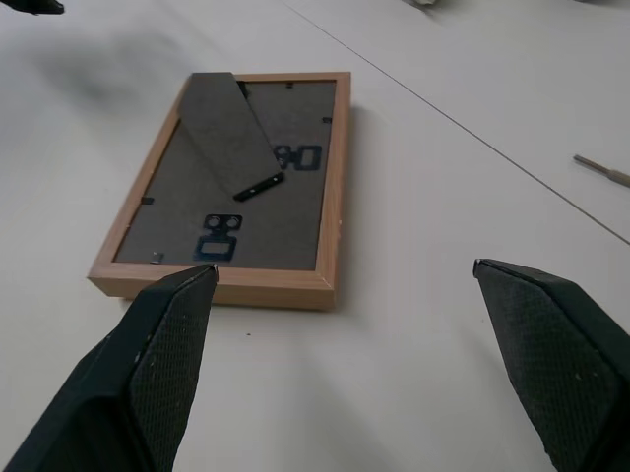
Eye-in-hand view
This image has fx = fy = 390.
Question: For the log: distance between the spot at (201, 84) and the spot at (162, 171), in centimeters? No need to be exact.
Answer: 8 centimeters

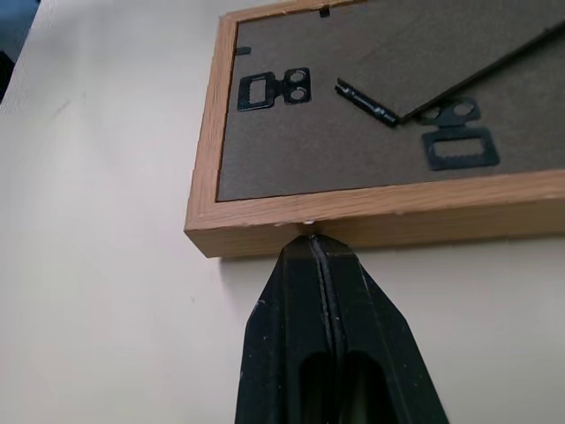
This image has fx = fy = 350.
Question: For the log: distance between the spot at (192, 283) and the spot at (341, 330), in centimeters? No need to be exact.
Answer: 7 centimeters

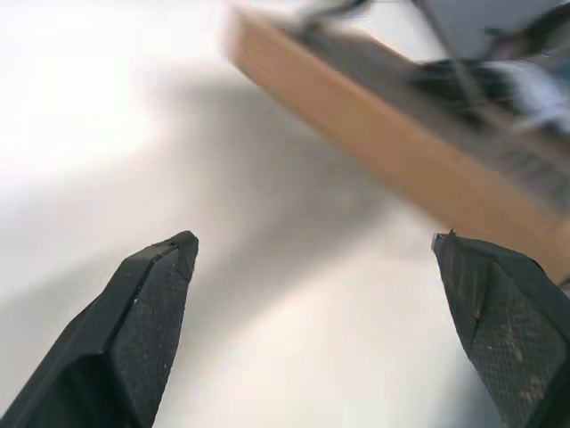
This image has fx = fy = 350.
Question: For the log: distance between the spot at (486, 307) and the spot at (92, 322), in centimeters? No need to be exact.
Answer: 8 centimeters

